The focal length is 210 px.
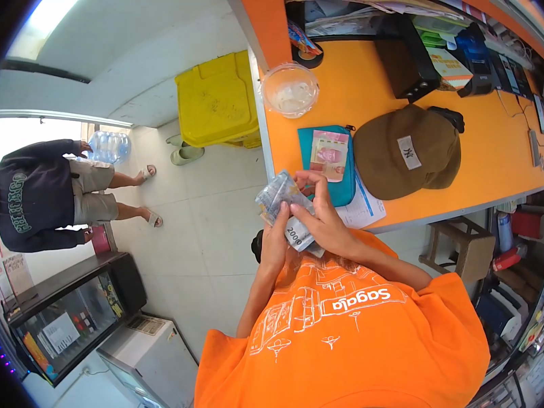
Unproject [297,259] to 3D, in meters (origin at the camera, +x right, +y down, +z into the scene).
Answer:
(0.042, 0.094, 0.341)

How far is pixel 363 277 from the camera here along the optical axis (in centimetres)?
25.5

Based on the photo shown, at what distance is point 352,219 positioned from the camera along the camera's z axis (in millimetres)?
396

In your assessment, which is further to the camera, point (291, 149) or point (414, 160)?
point (291, 149)

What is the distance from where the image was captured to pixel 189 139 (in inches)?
30.67

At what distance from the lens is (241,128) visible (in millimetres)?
746

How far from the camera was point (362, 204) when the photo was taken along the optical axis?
389mm

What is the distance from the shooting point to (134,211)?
4.446 ft

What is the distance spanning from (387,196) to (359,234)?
3.94 inches

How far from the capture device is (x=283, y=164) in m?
0.403

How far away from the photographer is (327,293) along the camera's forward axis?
252 mm

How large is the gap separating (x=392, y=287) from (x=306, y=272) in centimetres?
12.3

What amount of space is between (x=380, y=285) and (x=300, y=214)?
0.490ft

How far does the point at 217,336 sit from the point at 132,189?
5.466 ft

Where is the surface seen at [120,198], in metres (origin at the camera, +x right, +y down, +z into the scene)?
(-1.355, -0.048, 1.494)

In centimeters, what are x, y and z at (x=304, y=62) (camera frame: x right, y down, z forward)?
(6.2, -29.8, 36.1)

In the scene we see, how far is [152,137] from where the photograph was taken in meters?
1.425

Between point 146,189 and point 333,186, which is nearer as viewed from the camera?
point 333,186

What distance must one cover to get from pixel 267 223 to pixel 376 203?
233 mm

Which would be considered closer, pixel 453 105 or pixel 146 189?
pixel 453 105

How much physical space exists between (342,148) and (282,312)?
28.8cm
